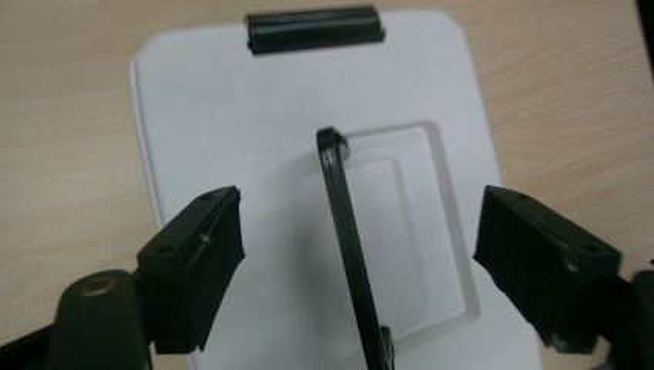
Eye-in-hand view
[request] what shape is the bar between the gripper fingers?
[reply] long, thin and straight
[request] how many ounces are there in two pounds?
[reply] there are 32 ounces in two pounds.
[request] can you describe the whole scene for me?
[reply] a gripper's two dark fingers are on either side of a black bar attached to a white plastic panel. the panel has a recessed area and another black piece at its top edge. it's all on a light wood-grain surface, and the picture is a bit blurry.
[request] Measure the lid at pixel (x=232, y=116) to the spot at (x=113, y=73), straight line. (in mm) Digits only.
[reply] 182
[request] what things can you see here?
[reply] there's a white plastic panel with black fittings, a wood-look surface under it, and two dark gripper fingers.
[request] Quick one: depth of the lid at pixel (x=232, y=116) (mm)? Digits only.
[reply] 150
[request] Pick the farther one: the spot at (x=324, y=25) or the spot at (x=617, y=168).
[reply] spot at (x=617, y=168)
[request] Find the real distance, not the image one, between the spot at (x=324, y=25) and the spot at (x=23, y=193). (in mm) Digits only.
[reply] 255
